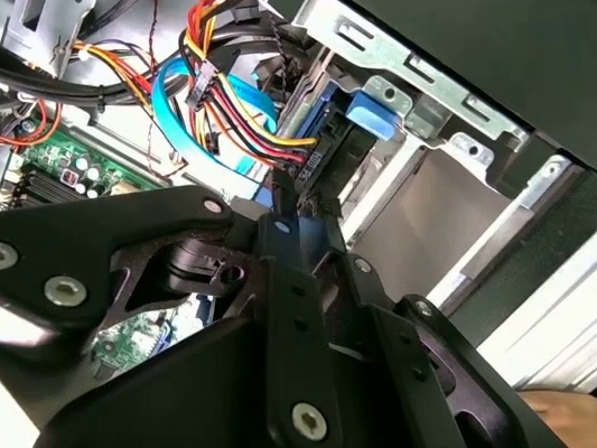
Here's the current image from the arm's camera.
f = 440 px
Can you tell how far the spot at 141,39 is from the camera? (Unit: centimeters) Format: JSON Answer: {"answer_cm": 28.2}
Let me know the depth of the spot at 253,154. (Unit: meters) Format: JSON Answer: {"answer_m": 0.163}
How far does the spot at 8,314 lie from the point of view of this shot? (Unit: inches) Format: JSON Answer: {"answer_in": 2.4}
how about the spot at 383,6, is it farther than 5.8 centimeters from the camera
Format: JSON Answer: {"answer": true}
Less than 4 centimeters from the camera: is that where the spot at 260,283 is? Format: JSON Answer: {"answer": false}
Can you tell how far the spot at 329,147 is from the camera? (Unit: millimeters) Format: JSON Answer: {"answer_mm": 157}
